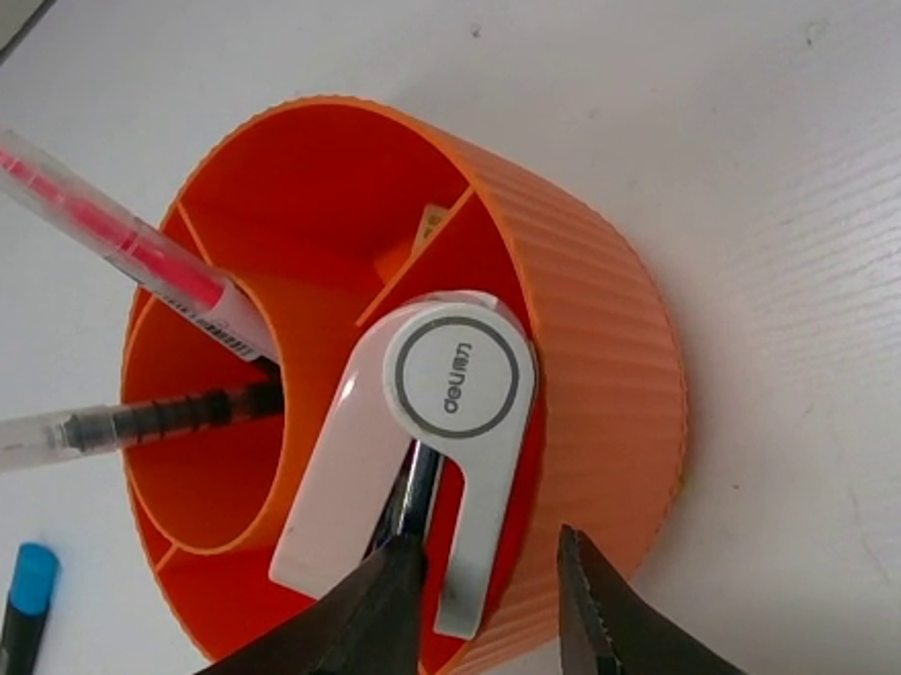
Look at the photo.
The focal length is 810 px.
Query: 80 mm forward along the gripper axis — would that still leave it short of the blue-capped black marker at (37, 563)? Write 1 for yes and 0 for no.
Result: 1
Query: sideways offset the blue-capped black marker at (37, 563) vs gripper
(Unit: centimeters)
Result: Roughly 26.2 cm left for the blue-capped black marker at (37, 563).
